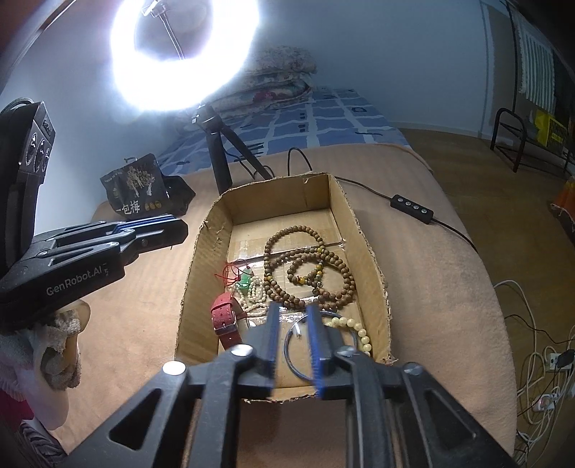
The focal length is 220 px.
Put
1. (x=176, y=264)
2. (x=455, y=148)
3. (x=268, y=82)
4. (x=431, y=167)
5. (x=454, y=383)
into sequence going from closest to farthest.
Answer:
(x=454, y=383)
(x=176, y=264)
(x=268, y=82)
(x=431, y=167)
(x=455, y=148)

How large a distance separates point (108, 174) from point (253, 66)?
0.795 meters

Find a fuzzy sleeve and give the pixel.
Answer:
[58,341]

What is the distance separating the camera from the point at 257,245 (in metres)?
0.304

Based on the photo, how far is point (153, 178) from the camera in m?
0.360

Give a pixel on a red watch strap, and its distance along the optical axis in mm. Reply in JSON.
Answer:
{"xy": [225, 317], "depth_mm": 173}

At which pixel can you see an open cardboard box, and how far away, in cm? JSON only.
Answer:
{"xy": [212, 248], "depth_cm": 27.4}

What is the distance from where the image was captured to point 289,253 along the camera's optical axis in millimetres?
280

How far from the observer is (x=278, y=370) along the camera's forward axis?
0.622ft

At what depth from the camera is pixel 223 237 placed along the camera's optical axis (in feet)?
1.007

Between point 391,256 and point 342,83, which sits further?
point 342,83

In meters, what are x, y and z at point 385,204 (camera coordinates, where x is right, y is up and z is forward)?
(0.152, 0.072, 0.322)

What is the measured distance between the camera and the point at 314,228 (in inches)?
12.03

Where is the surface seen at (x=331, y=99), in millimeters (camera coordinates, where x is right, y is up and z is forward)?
(215, 782, 939)

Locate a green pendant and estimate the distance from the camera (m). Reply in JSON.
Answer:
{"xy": [245, 283], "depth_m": 0.265}

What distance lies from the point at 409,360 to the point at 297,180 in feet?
0.872

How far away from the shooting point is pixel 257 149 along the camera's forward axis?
58.5 centimetres

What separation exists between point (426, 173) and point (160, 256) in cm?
53.9

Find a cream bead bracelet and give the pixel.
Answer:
[363,334]

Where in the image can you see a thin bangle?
(289,347)

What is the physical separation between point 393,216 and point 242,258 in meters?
0.228

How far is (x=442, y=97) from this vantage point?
3.474 feet

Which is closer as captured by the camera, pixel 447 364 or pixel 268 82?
pixel 447 364
